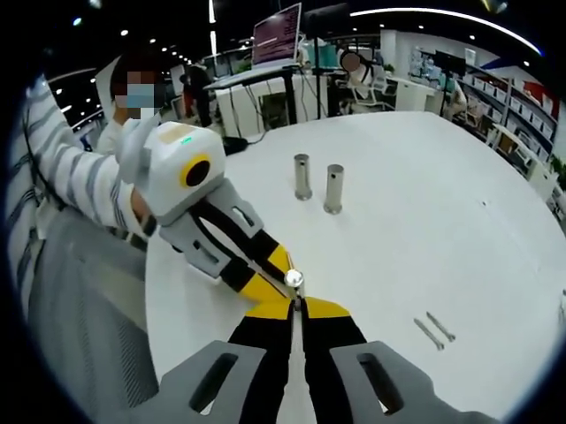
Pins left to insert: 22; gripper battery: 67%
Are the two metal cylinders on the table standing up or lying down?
Standing upright
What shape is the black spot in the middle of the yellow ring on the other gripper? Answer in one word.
Round
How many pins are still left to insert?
22 pins
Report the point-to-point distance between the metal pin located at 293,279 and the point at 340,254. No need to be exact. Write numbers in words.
ten centimetres
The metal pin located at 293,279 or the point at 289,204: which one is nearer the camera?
the metal pin located at 293,279
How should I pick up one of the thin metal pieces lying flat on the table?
Pinch it gently across its middle
